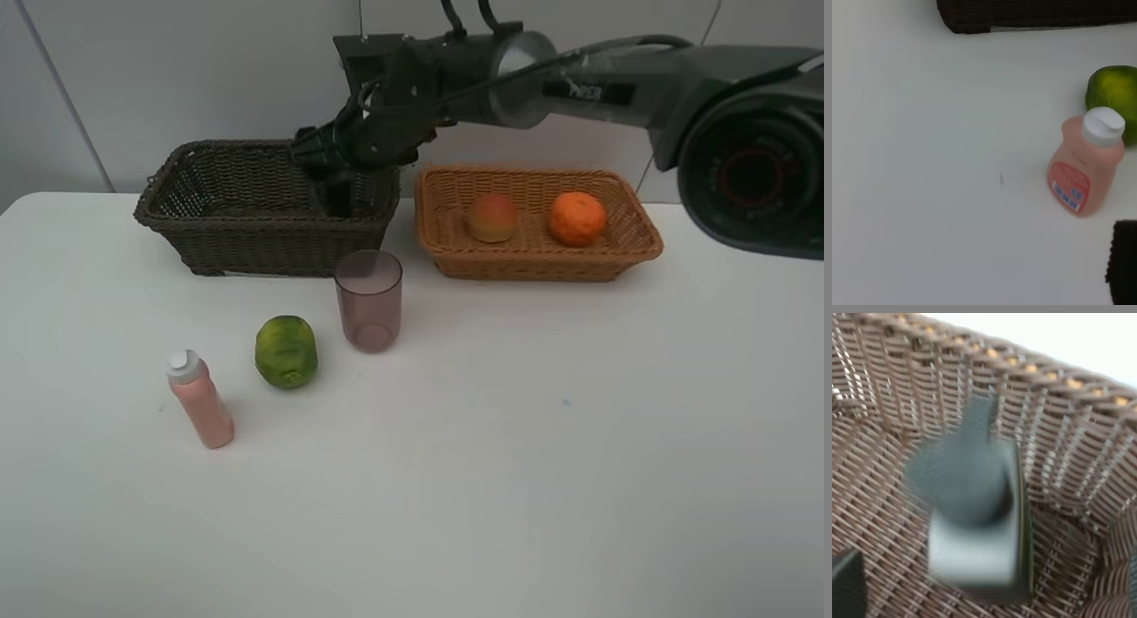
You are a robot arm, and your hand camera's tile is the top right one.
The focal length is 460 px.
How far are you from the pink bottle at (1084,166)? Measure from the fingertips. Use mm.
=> 239 mm
